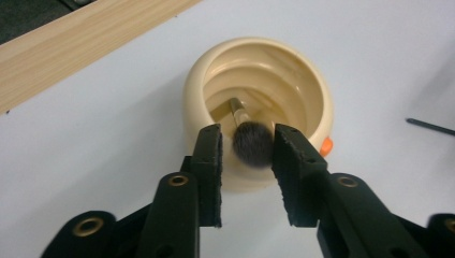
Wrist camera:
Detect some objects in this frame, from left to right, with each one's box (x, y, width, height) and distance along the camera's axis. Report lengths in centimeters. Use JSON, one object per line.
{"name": "beige ceramic mug", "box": [184, 38, 149, 153], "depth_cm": 18.6}
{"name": "dark thin stick", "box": [406, 118, 49, 17], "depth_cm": 27.1}

